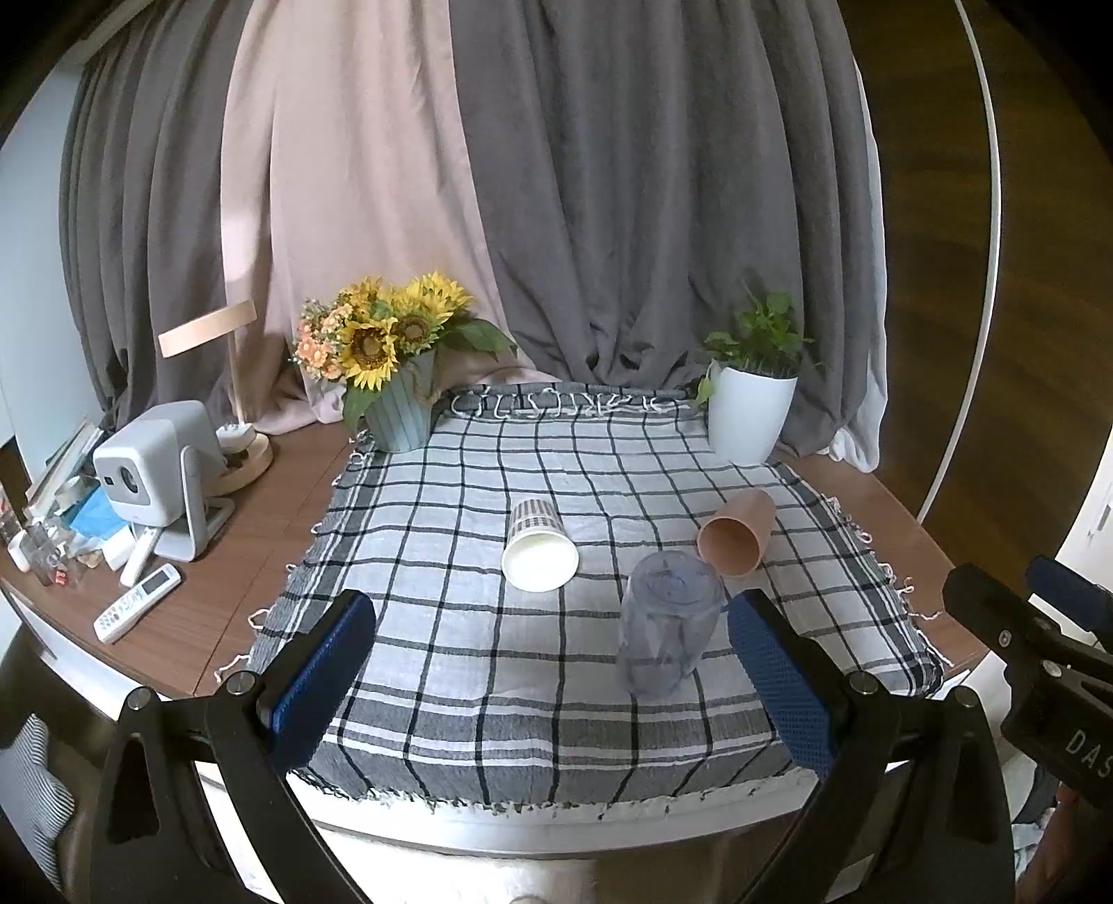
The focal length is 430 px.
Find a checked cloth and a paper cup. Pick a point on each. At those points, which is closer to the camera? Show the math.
Checked cloth: at (488, 692), depth ≈ 32.0 cm
Paper cup: at (539, 557), depth ≈ 40.8 cm
Compare the depths: 32.0 < 40.8
Answer: checked cloth
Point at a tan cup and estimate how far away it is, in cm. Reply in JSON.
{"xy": [732, 541], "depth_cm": 44.4}
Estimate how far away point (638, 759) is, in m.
0.272
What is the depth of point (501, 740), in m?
0.283
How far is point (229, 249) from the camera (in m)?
0.547
